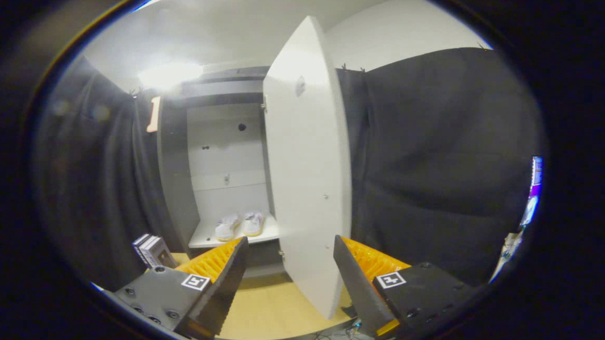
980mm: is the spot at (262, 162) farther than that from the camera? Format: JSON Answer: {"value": false}
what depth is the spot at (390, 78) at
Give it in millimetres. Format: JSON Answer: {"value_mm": 777}
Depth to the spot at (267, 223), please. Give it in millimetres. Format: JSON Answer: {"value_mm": 640}
